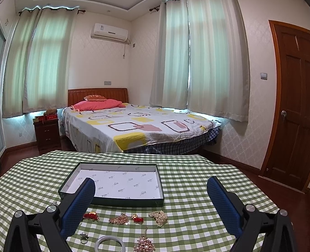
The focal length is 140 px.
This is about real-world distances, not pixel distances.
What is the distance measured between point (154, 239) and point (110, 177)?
30.1 centimetres

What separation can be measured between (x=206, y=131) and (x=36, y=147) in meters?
2.70

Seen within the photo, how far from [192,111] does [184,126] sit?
70.1 centimetres

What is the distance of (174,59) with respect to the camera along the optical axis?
6.649 ft

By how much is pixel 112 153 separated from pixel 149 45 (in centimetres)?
257.2

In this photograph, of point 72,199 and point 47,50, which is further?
point 47,50

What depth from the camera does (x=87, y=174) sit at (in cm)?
48.0

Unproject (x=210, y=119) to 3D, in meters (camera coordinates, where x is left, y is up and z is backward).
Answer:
(-0.747, 0.105, -1.774)

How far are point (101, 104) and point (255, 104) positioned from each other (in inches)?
91.62

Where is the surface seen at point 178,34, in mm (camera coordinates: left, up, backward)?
(-387, 1520, -1898)

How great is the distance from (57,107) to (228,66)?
9.147 feet

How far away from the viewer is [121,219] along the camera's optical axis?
0.29 meters

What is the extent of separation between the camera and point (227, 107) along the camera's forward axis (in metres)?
1.58

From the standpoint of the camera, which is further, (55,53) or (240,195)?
(55,53)

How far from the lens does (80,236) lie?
0.699 ft

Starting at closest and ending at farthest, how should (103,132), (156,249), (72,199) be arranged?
(72,199) < (156,249) < (103,132)

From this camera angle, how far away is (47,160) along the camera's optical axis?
0.55 meters

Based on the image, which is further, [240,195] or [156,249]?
[240,195]

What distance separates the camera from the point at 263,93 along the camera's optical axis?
1.24 meters

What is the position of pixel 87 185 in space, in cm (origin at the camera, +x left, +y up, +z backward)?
(5.2, -4.4, -9.1)

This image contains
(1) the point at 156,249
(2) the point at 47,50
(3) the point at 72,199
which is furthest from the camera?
(2) the point at 47,50

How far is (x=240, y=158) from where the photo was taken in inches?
60.54

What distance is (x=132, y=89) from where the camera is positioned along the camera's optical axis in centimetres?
303.9
